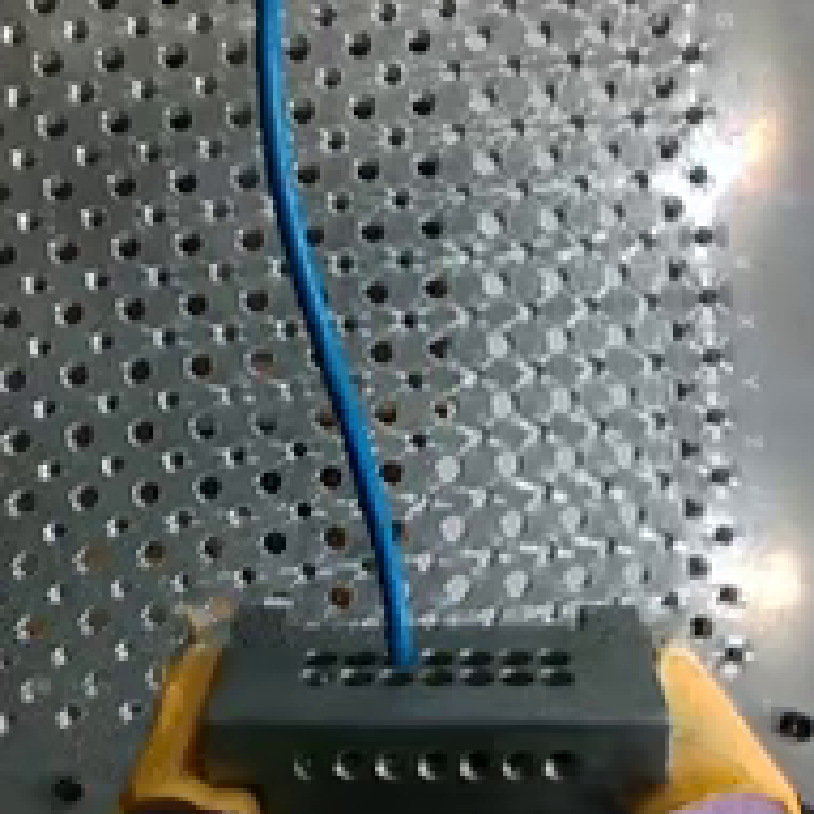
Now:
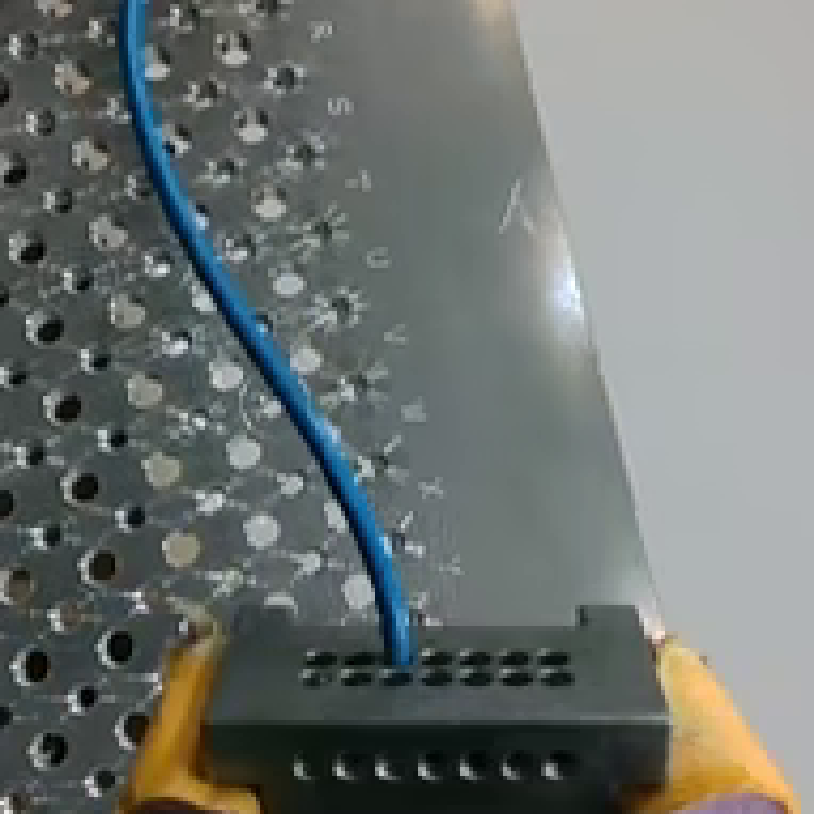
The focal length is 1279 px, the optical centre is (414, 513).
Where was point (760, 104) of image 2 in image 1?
out of view
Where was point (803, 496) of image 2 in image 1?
out of view
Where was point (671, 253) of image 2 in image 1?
out of view
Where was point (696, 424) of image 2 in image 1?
out of view
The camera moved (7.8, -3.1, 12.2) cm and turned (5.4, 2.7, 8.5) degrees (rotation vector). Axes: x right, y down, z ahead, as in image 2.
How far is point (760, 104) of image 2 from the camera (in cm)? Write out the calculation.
In image 1: out of view, so can't triangulate
Estimated depth ≈ 34.0 cm
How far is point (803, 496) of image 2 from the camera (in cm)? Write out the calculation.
In image 1: out of view, so can't triangulate
Estimated depth ≈ 33.5 cm
